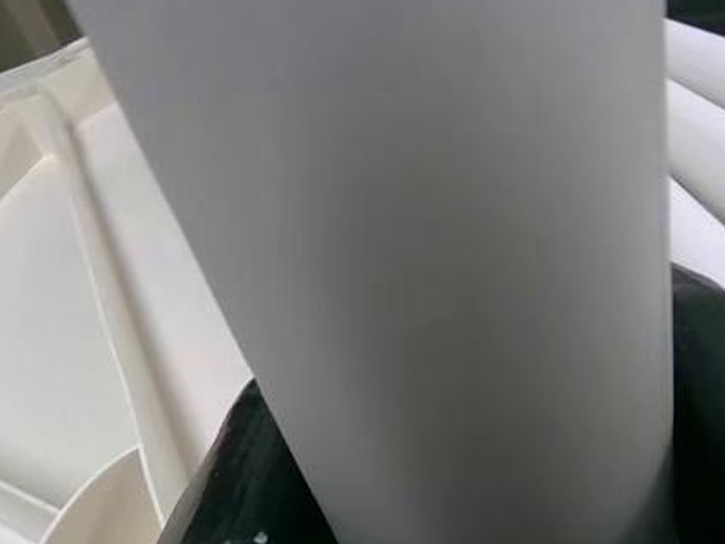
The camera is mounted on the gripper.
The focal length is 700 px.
distance the spot at pixel (686,484) and the spot at pixel (260,426)
Give it in centimetres. 3.9 centimetres
How far is the spot at pixel (625,463) from me, looking through this camera? Give it in centimetres. 5.6 centimetres
distance from camera to the spot at pixel (352,512)? Give it in centimetres. 6.0 centimetres
how far the spot at pixel (297,438) from the spot at pixel (527,427)
Give it in centimetres. 1.9 centimetres
From where this photo was taken, how far away is the spot at pixel (694,484)? Give it in centimetres. 5.8 centimetres
What's the distance to the spot at pixel (260,426) from the camera position? Give it in centimetres. 6.8 centimetres
